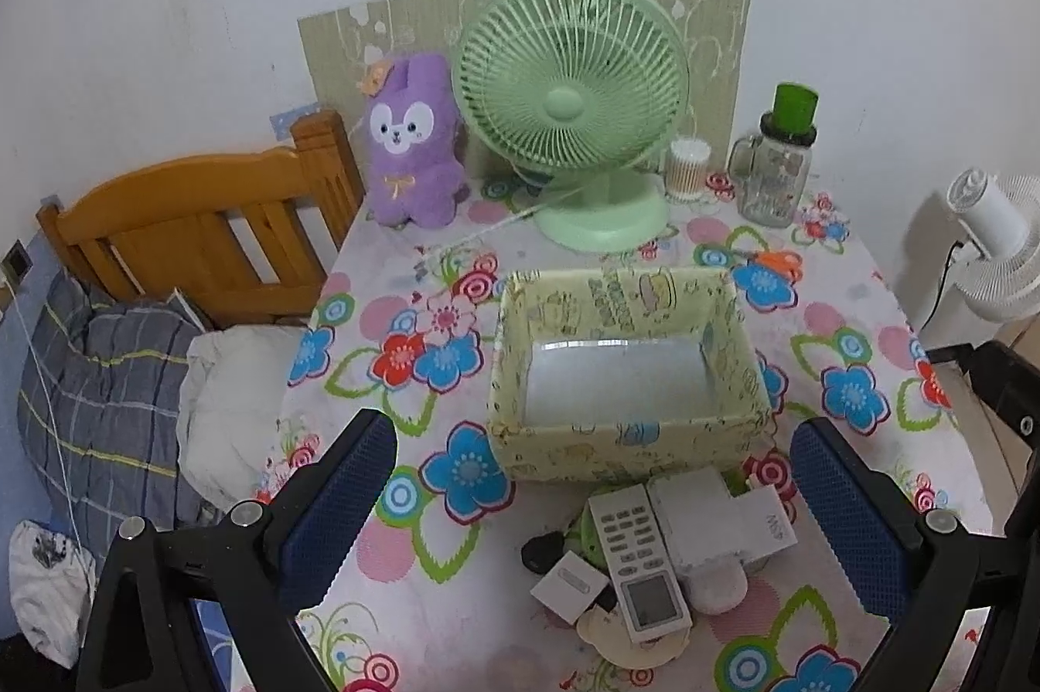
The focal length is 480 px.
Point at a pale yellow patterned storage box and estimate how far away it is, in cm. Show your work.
Position in the image: (547, 307)
Edges: (625, 269), (630, 479)
Size in pixels = sqrt((630 - 625)^2 + (479 - 269)^2) = 210 px
Physical size: about 17.5 cm
Depth = focal length * physical size / size in pixels = 480 * 17.5 / 210 = 40.0 cm
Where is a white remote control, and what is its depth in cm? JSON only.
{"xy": [651, 600], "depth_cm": 27.3}
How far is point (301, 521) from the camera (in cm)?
6.6
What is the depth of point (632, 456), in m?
0.324
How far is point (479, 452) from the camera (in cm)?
38.7
